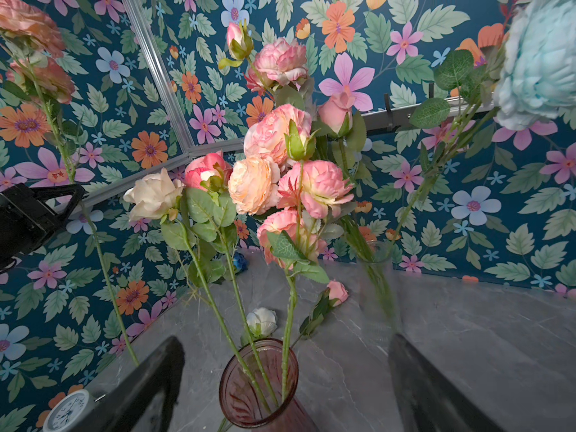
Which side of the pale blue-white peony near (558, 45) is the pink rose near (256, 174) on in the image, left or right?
left
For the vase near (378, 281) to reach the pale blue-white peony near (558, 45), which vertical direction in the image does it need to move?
up
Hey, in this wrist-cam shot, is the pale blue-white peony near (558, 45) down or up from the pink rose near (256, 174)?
up
